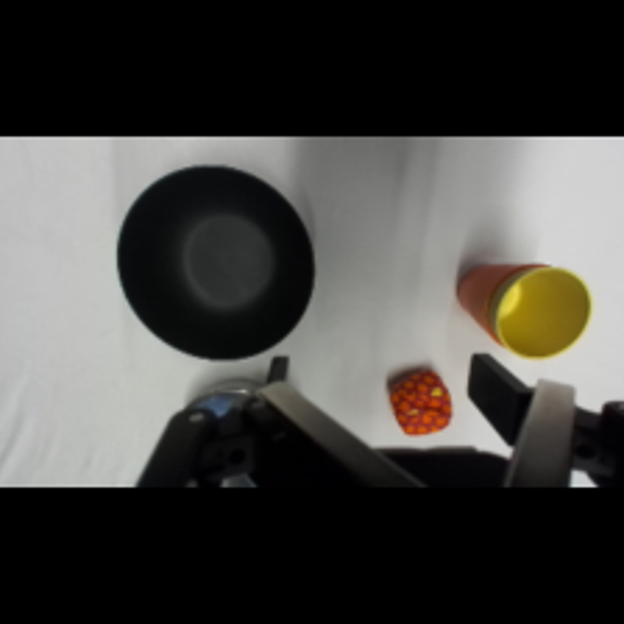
**How far away from the viewer does the point at (257, 366) sit, in cm?**
Around 39.1 cm.

**Estimate the true distance between the point at (204, 282) and the point at (441, 165). I need it in cm.**
The distance is about 27.5 cm.

**Let me check the distance from the point at (569, 355) to the point at (477, 285). I need it in cm.**
roughly 18.3 cm

**Can you tell how far the point at (477, 285) is from the camera, in cm?**
Looks like 31.9 cm.

**The point at (204, 282) is how far from the camera, in cm?**
Roughly 36.3 cm from the viewpoint.

